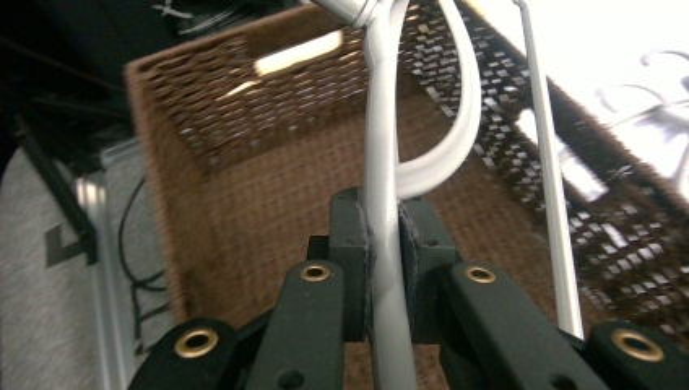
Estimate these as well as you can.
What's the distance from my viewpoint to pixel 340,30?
31.3 centimetres

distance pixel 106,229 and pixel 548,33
121.0 centimetres

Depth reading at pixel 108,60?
104.6 centimetres

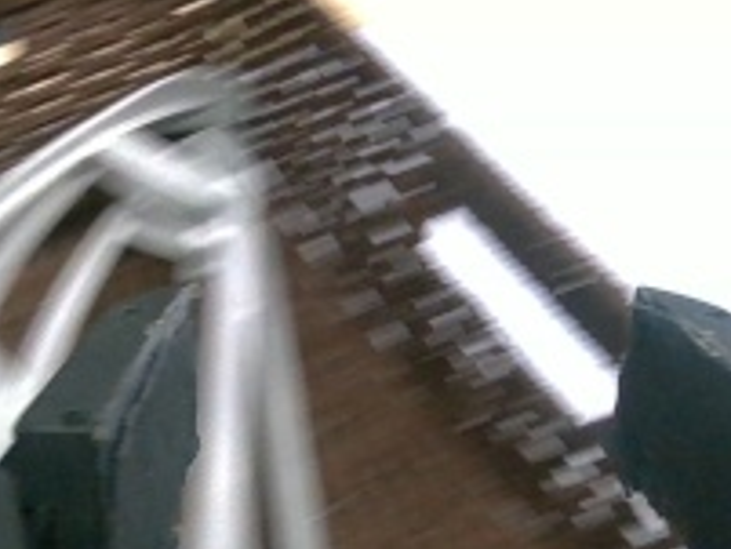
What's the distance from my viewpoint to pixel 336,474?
27.7 centimetres

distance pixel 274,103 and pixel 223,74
3.9 centimetres

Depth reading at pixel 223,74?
33.7 centimetres

